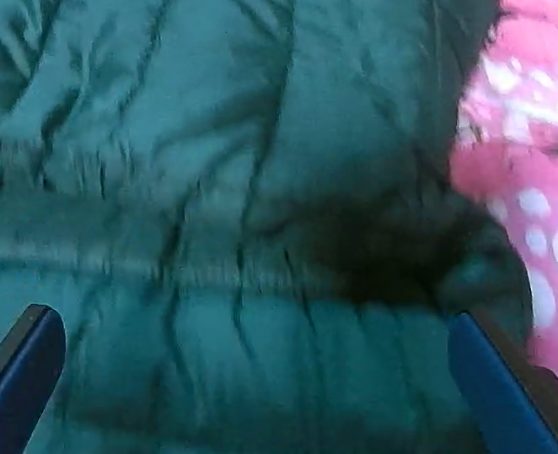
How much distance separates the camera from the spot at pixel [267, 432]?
Maybe 129 mm.

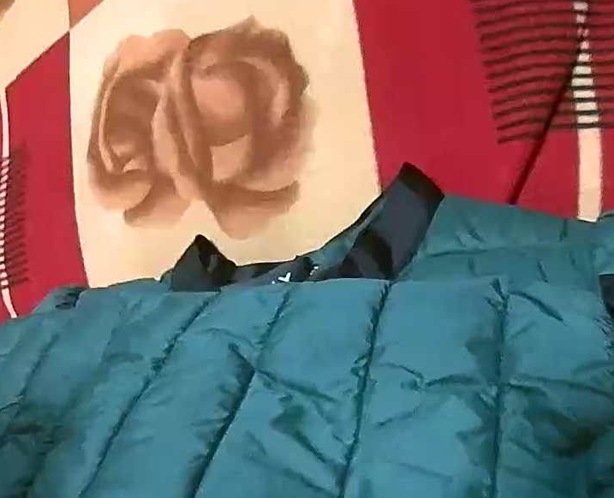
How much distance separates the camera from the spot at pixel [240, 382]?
Maybe 204 mm.

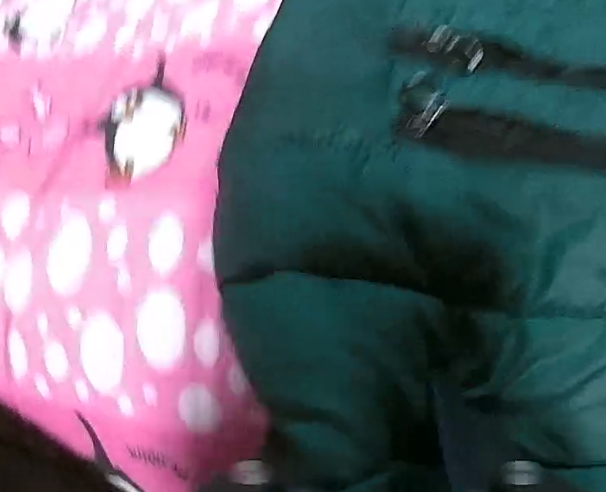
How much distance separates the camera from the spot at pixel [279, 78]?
Maybe 146 mm.

